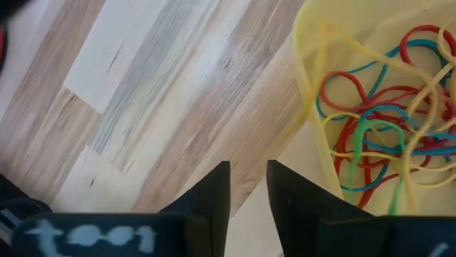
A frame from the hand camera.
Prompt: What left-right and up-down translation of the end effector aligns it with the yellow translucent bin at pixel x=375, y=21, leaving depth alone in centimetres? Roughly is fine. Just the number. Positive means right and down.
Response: (8, -7)

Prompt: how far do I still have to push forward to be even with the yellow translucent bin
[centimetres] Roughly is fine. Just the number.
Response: 7

